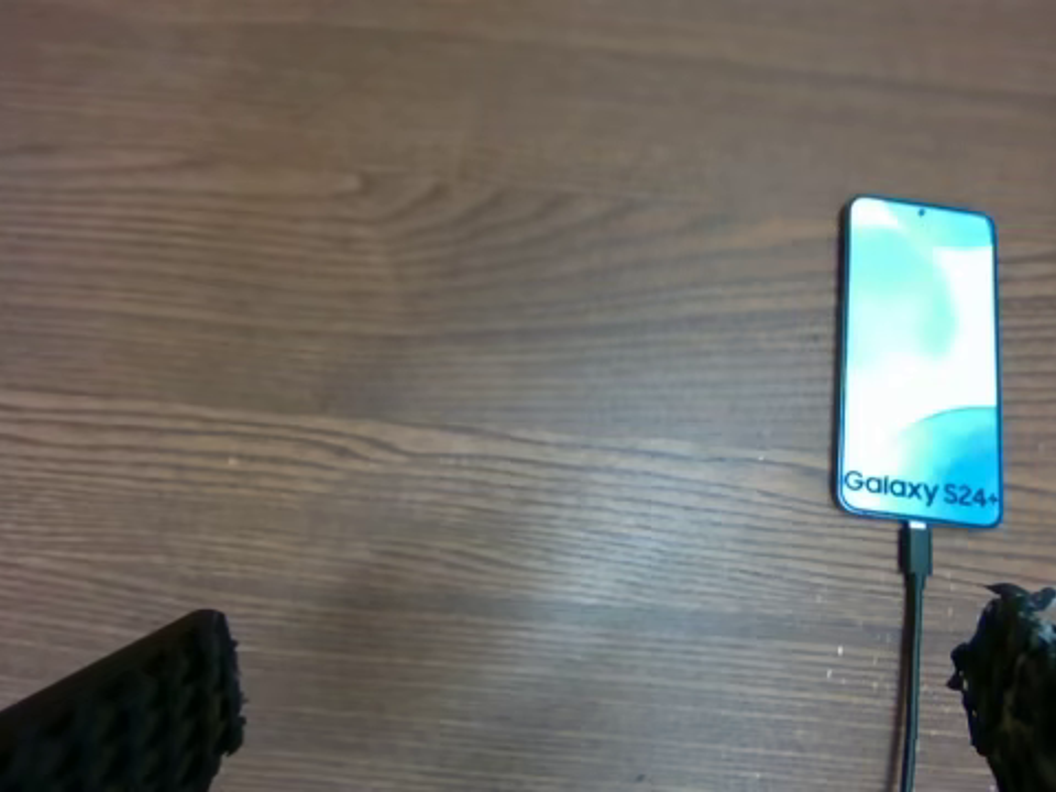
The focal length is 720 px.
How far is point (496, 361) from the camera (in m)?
0.328
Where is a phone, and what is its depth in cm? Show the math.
Position in the image: (920, 344)
Edges: (841, 359), (997, 364)
Apparent size = √((997 − 841)² + (364 − 359)²) = 156 px
Real size ≈ 7.5 cm
Depth = focal length × real size ÷ apparent size = 720 × 7.5 ÷ 156 = 34.6 cm
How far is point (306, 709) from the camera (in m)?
0.286
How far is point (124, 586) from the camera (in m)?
0.293
